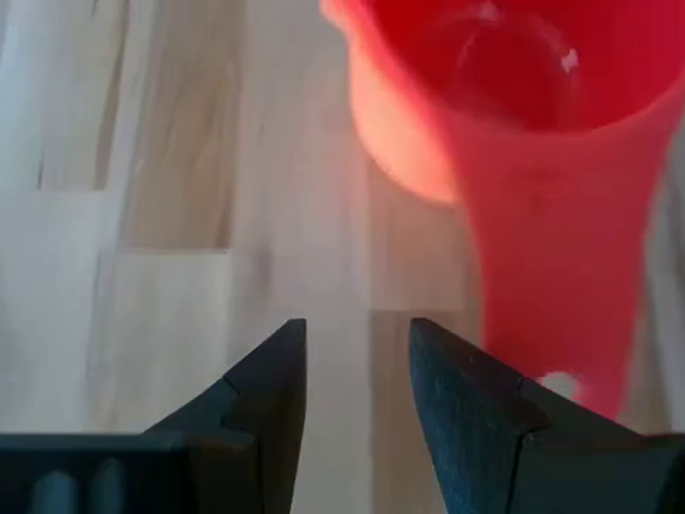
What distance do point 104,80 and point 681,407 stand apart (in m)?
0.216

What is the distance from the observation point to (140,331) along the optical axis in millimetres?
142

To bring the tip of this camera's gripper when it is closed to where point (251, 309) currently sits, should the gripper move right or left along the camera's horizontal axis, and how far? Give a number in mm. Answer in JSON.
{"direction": "left", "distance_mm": 34}

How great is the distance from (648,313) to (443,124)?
90 mm

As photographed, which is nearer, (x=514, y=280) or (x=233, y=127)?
(x=514, y=280)

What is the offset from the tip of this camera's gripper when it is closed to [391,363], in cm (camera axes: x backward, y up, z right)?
(-3.1, -1.2, 1.0)

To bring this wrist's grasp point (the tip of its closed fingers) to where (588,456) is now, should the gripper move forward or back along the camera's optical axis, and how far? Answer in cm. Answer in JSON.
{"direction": "back", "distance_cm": 6.2}

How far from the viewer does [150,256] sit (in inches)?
5.80

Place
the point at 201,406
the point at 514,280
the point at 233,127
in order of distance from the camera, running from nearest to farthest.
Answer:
the point at 201,406 < the point at 514,280 < the point at 233,127

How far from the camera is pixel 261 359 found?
0.267ft

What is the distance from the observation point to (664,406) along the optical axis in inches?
5.48

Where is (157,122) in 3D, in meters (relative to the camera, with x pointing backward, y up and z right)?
(-0.159, 0.047, -0.065)

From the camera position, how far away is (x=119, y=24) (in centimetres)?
16.8

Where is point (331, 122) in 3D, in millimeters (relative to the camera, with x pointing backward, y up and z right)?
(-160, 47, -4)

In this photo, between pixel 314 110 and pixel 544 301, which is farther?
pixel 314 110

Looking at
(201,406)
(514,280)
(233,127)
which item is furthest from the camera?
(233,127)

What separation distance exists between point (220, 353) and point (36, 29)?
0.462 feet

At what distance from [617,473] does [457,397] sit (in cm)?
3.5

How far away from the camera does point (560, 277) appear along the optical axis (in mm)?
129

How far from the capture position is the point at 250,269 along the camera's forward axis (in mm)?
147

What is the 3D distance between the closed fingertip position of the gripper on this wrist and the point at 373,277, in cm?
4.0

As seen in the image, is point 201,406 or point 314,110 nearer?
point 201,406

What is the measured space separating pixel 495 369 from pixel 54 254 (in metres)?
0.140

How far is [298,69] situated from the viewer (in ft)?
0.540

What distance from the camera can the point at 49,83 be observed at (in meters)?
0.162

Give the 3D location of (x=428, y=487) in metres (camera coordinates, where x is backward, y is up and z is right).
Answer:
(-0.133, -0.066, 0.025)

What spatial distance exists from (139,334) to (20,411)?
0.138ft
